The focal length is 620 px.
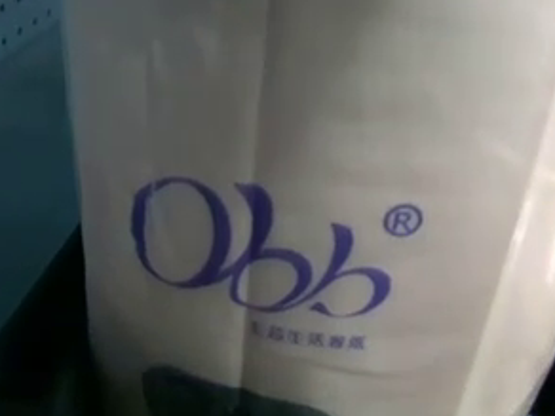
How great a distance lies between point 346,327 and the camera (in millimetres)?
72

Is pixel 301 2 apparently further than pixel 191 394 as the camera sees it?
No

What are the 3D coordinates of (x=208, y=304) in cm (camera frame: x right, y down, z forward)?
(-0.8, 1.2, 7.3)

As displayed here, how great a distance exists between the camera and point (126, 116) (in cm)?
6.8

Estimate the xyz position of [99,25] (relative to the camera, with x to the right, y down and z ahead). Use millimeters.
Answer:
(-19, -19, 66)

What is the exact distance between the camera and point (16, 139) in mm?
402

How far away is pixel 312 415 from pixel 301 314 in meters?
0.015

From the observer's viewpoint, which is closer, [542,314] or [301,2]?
[301,2]

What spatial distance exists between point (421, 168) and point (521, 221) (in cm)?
1.5

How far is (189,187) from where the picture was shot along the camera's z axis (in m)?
0.068

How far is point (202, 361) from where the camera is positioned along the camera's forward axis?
77mm

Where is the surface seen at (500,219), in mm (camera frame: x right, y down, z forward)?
(25, 1, 69)

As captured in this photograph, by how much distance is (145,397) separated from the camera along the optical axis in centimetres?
8.4

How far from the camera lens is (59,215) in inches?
13.84

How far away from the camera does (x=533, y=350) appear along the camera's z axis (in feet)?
0.272

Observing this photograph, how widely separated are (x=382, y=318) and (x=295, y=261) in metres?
0.013

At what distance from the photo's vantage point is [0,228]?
13.03 inches

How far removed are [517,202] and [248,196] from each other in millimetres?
30

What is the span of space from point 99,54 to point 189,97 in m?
0.012

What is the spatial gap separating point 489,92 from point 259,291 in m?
0.032
